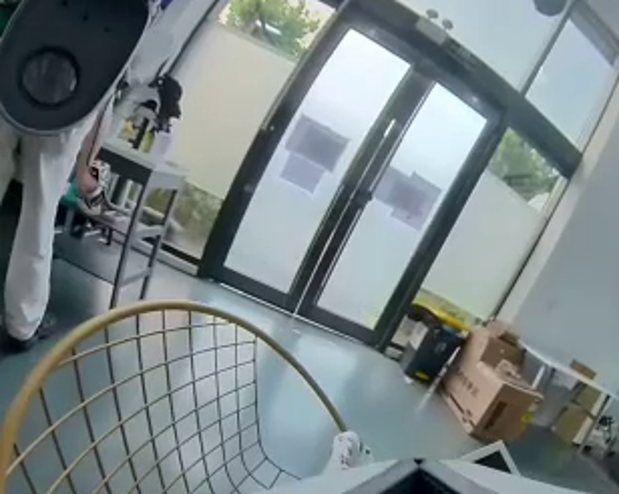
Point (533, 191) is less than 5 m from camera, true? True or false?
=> True
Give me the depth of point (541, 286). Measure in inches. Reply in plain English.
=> Point (541, 286) lies at roughly 82.6 in from the camera.
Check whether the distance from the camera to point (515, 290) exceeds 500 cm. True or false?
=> False
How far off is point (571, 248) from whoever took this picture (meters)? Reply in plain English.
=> The estimated depth of point (571, 248) from the camera is 2.039 m.
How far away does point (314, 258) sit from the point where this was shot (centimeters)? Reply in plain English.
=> Measured from the camera, point (314, 258) is 242.4 cm away.
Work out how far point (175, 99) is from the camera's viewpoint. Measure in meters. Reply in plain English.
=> The depth of point (175, 99) is 1.970 m.
